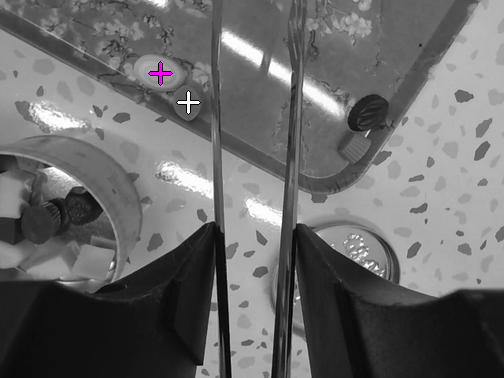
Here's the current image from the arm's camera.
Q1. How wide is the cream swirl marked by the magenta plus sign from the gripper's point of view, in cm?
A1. 2.5 cm

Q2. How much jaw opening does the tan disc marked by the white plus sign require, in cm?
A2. 2.4 cm

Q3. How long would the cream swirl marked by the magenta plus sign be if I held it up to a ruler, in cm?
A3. 3.7 cm

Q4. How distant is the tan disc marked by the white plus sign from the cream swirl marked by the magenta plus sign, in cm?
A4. 2.9 cm

